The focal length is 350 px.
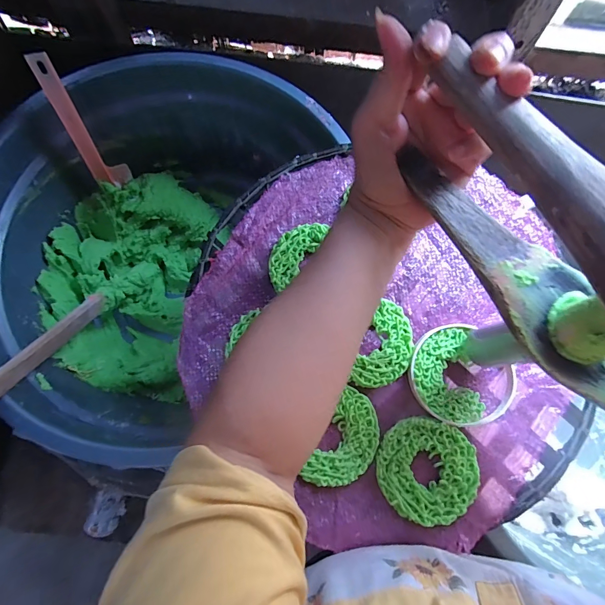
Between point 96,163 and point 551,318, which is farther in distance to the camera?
point 96,163

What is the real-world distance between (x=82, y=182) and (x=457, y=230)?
453mm

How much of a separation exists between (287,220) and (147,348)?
0.261 metres

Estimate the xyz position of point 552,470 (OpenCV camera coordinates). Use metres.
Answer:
(0.206, 0.139, 0.285)

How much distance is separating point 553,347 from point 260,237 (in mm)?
237

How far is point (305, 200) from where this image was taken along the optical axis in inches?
13.04

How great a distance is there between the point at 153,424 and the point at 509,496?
325 millimetres

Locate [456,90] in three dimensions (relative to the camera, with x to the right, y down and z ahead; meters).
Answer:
(0.076, -0.104, 0.170)

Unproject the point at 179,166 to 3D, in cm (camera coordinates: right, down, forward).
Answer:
(-18.0, -20.0, 50.6)

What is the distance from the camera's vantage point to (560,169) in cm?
15.5

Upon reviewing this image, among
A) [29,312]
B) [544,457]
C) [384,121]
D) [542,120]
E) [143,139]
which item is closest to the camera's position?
[542,120]

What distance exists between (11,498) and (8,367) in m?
0.282

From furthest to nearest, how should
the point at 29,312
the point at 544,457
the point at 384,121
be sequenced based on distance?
the point at 29,312 → the point at 544,457 → the point at 384,121

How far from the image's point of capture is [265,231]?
12.69 inches

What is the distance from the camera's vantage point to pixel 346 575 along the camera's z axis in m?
0.232

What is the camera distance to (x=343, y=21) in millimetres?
421

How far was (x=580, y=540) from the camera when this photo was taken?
0.400 m

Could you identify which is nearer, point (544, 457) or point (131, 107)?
point (544, 457)

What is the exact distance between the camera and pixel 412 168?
0.217 metres

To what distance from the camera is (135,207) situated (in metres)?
0.459

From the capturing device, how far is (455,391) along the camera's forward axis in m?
0.302

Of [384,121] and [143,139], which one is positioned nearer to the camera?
[384,121]

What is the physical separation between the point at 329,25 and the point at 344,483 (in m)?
0.506
